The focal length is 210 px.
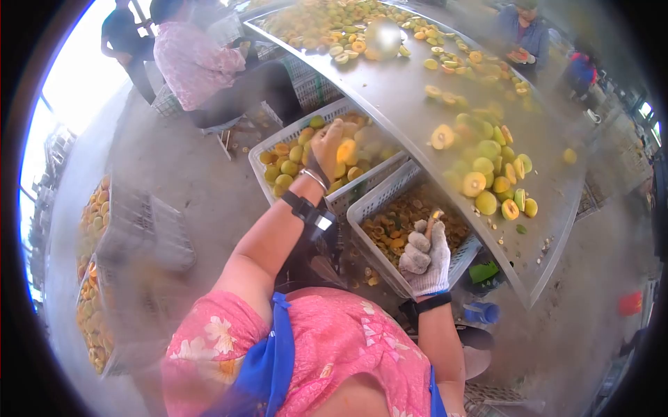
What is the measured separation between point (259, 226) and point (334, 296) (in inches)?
7.22

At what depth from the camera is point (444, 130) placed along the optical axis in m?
0.511

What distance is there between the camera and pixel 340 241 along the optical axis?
545 millimetres

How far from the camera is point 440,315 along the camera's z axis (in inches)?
12.66

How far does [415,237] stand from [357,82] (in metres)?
0.599

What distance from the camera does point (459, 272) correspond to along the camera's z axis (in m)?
0.525

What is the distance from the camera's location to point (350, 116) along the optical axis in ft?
2.711

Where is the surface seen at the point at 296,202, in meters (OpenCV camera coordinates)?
(-0.086, -0.008, 0.375)

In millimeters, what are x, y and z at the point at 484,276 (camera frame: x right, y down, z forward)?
(517, 257, 633)

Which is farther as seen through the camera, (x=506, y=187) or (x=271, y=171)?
(x=271, y=171)

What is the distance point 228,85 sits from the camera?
0.674 metres

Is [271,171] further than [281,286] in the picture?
Yes

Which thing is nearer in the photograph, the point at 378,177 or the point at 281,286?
the point at 281,286

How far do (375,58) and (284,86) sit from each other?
0.410 metres

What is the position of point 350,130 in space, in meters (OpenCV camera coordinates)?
(0.014, -0.170, 0.451)

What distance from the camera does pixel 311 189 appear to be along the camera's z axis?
0.392 meters

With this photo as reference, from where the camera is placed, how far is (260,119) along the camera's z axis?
113.9 cm

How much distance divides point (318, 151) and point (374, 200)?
0.325m

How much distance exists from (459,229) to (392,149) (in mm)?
417

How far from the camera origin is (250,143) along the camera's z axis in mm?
1070

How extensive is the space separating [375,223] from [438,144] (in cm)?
36.7
